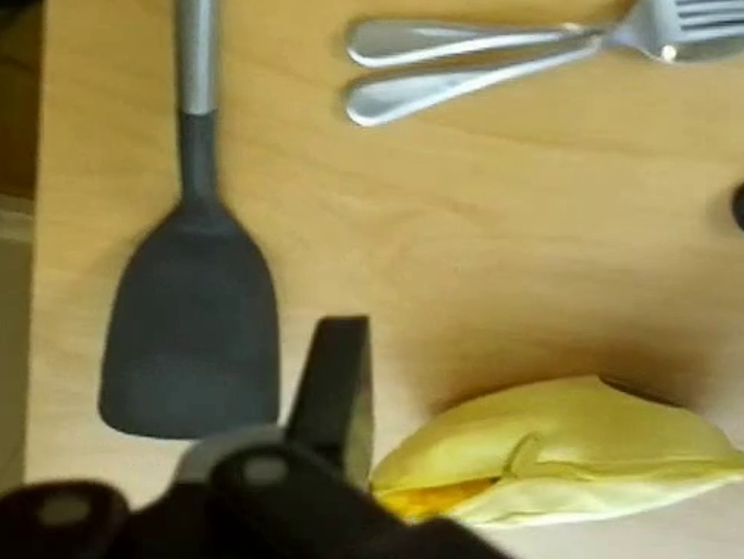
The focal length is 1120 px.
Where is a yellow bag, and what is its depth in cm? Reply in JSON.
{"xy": [559, 451], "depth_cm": 59.0}
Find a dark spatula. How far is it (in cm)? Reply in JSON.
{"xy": [192, 320], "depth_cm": 57.2}
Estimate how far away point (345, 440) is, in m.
0.127
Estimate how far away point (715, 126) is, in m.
0.552
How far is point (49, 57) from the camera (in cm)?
52.7
